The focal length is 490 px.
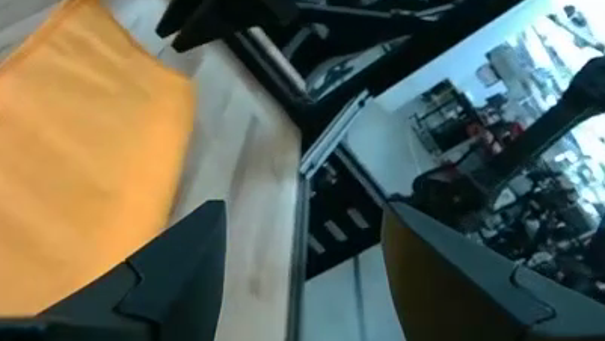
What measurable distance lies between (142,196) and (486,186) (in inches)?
22.92

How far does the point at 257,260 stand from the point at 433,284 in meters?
0.372

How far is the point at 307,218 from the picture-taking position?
583 millimetres

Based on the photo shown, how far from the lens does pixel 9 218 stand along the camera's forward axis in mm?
250

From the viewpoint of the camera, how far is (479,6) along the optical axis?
0.621 meters

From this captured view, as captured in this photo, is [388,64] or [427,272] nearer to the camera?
[427,272]

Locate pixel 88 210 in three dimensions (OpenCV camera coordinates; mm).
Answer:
(-135, 25, 299)

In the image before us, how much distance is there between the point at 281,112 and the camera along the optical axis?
70.8 centimetres

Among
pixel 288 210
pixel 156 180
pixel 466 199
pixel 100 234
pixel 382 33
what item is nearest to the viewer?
pixel 100 234

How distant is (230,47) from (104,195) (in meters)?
0.402

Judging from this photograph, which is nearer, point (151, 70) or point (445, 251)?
point (445, 251)

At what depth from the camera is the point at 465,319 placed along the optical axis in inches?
2.93

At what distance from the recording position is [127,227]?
0.322m

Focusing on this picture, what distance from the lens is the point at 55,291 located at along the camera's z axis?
249 millimetres

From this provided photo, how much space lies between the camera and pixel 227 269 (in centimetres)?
39.9

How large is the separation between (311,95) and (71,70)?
1.336 ft

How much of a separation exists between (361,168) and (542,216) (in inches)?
203.54

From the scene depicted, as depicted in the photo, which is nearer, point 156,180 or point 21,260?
point 21,260

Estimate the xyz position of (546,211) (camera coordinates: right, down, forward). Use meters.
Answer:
(2.547, 0.427, 5.318)

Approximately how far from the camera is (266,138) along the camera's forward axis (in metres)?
0.612

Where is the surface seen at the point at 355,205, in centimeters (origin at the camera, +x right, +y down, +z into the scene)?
(8.2, 5.5, 78.9)

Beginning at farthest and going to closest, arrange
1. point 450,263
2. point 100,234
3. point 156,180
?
point 156,180, point 100,234, point 450,263

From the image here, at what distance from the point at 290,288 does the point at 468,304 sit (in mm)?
404
